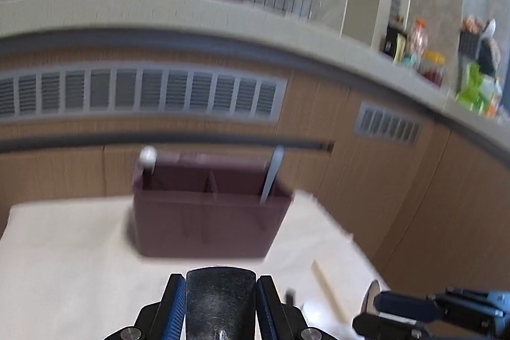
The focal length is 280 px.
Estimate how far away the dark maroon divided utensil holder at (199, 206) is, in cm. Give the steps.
True span: about 17.5 cm
Edges: (133, 204), (287, 209)
Apparent span = sqrt((287 - 133)^2 + (209 - 204)^2) = 154 px
Depth = focal length * true span / apparent span = 280 * 17.5 / 154 = 31.8 cm
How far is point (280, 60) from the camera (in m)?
0.392
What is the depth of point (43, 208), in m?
0.378
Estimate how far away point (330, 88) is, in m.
0.448
